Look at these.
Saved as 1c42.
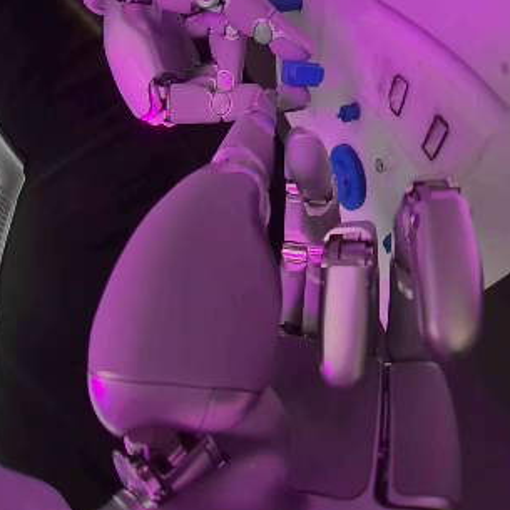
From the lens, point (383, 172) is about 0.179 m away.
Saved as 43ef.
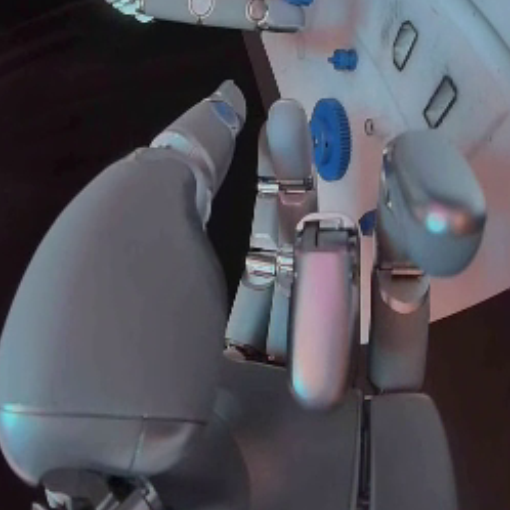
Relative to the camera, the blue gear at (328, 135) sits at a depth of 0.231 m.
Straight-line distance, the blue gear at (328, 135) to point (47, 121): 0.879 m.
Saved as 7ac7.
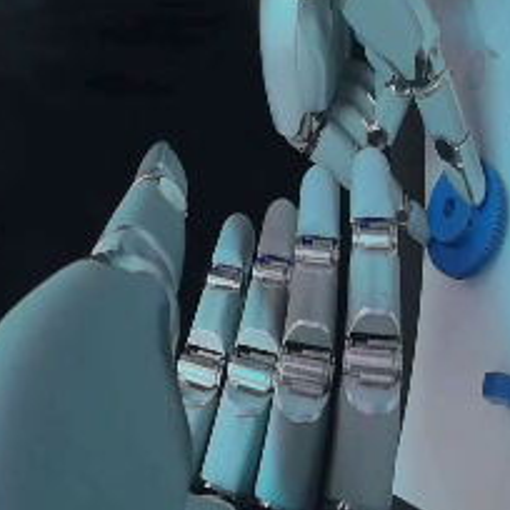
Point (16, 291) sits 0.551 m from the camera.
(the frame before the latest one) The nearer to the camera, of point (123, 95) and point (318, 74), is point (318, 74).
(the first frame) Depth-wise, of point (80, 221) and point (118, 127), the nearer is point (80, 221).
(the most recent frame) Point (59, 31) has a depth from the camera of 0.726 m.
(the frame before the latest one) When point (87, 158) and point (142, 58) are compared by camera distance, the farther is point (142, 58).
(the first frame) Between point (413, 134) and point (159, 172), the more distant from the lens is point (159, 172).
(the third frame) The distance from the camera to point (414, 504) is 0.213 m.
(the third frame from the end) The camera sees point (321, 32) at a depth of 0.178 m.
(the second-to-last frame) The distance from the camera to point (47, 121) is 0.677 m.
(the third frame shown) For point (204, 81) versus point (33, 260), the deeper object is point (204, 81).
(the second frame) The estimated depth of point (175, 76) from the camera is 0.752 m.
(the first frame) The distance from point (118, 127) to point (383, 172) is 1.238 m.
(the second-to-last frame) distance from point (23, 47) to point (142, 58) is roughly 0.627 m
